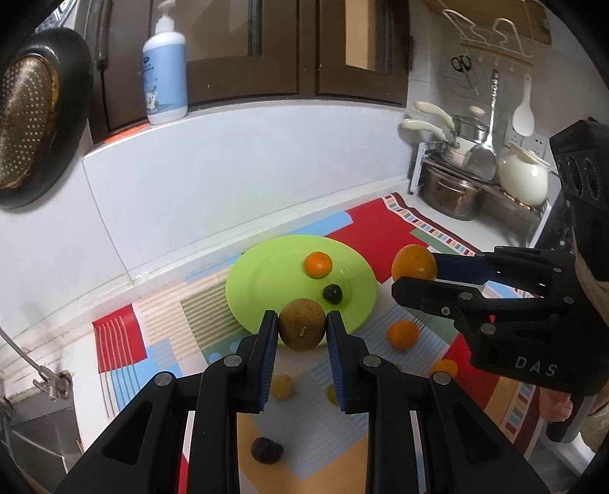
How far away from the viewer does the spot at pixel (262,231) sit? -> 395 mm
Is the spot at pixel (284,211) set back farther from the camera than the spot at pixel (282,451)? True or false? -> true
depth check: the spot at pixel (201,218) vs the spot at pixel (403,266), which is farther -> the spot at pixel (201,218)
